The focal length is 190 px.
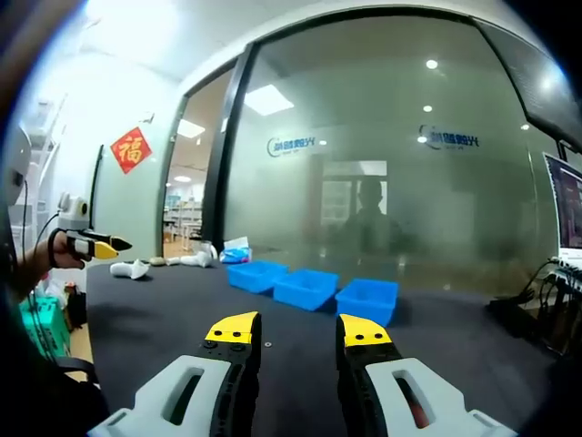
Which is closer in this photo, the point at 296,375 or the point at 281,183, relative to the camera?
the point at 296,375

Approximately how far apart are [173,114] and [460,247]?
2.333 metres

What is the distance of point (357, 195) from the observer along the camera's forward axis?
64.3 centimetres

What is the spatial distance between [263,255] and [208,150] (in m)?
0.888

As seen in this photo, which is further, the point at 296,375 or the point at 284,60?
the point at 284,60

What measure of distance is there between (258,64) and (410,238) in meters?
1.340

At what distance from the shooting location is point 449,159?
1.560 feet

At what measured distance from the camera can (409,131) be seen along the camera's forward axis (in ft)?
1.786

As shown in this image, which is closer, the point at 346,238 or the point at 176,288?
the point at 176,288

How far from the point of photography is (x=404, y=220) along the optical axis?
0.563 metres

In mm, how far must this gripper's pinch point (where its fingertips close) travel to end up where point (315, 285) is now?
430

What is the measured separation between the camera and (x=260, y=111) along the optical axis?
2.898ft

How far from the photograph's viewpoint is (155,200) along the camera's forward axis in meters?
1.392

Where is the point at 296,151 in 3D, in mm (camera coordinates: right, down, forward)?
(-16, -306, 768)

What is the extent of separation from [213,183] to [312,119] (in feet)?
1.988

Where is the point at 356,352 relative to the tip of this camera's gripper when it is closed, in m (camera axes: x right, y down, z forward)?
(0.013, -0.001, -0.061)

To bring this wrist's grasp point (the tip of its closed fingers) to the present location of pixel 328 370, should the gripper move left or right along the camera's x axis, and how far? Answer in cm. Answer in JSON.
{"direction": "right", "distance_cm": 2.7}

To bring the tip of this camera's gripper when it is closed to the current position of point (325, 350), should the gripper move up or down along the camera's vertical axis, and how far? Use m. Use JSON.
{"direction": "down", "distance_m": 0.137}

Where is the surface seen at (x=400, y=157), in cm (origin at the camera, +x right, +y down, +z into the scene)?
(34.4, -23.1, 56.6)

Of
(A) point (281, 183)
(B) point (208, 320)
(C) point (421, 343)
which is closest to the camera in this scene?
(C) point (421, 343)

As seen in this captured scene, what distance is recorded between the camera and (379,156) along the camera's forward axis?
23.74 inches

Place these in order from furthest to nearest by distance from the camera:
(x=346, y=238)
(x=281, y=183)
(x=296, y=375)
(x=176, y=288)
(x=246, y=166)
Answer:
(x=246, y=166), (x=281, y=183), (x=346, y=238), (x=176, y=288), (x=296, y=375)

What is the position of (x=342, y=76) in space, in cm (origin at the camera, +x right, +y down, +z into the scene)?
(19.1, -66.9, 66.3)

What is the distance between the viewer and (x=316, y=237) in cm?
71.8

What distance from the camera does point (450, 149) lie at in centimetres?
47.1

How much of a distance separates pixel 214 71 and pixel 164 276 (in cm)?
171.6

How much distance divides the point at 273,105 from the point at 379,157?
0.607m
